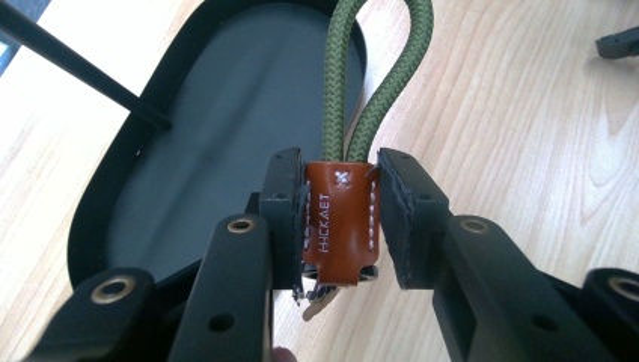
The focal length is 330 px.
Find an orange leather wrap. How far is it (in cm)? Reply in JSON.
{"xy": [342, 199], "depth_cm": 9.2}
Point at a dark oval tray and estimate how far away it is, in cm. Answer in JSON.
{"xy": [235, 83], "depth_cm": 27.8}
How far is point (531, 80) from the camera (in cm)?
25.7
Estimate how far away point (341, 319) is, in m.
0.24
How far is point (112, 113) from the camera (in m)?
0.28
